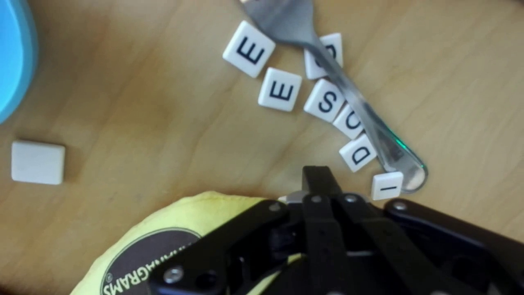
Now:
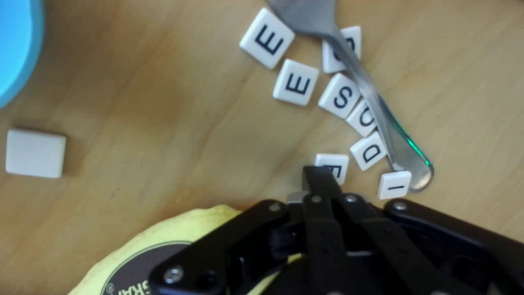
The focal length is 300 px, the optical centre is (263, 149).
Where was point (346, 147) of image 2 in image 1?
[334, 149]
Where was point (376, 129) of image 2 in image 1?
[363, 132]
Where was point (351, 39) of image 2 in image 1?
[332, 46]
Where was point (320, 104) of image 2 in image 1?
[305, 109]
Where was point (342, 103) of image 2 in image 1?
[327, 107]
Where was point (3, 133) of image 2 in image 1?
[7, 145]
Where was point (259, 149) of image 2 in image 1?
[248, 154]
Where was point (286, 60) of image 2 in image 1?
[269, 69]
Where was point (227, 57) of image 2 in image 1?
[211, 68]
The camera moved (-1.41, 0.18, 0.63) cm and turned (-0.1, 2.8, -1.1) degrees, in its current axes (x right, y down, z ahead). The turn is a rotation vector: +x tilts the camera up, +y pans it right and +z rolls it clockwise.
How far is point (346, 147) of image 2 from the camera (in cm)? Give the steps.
Match in image 1: (334, 149)
Lens distortion: small
With the camera's turn undone = (334, 149) rotated by (0.1, -2.8, 1.1) degrees = (319, 150)
Shift in x = 319 - 346 = -27 px
Pixels from centre = 319 - 263 = 56 px
Depth = (focal length * move right - pixels from centre * move ahead) / shift = (300 * (-1.41) - 56 * 0.63) / (-27) = (-423 - 35.28) / (-27) = -458.28 / (-27) = 17.0 cm
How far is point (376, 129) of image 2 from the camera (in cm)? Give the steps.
Match in image 1: (363, 132)
Lens distortion: small
With the camera's turn undone = (363, 132) rotated by (0.1, -2.8, 1.1) degrees = (347, 133)
Shift in x = 347 - 376 = -29 px
Pixels from centre = 347 - 263 = 84 px
Depth = (focal length * move right - pixels from centre * move ahead) / shift = (300 * (-1.41) - 84 * 0.63) / (-29) = (-423 - 52.92) / (-29) = -475.92 / (-29) = 16.4 cm
